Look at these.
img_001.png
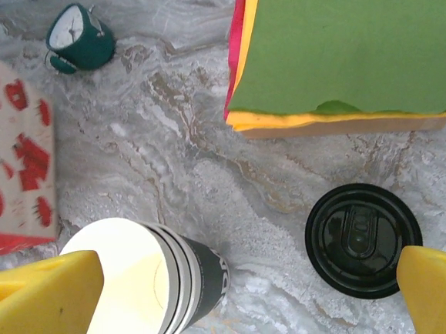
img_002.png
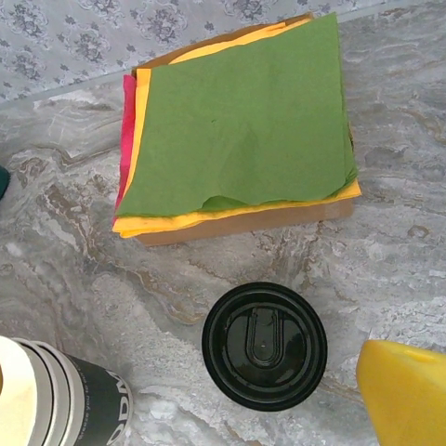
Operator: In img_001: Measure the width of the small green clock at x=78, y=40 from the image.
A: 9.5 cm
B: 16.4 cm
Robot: A
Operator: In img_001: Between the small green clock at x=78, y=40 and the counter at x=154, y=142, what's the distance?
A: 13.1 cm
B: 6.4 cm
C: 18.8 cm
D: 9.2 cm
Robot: C
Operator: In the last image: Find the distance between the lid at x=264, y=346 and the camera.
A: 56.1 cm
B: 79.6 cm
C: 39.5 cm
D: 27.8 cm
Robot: D
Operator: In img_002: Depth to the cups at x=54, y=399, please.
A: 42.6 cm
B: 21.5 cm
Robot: B
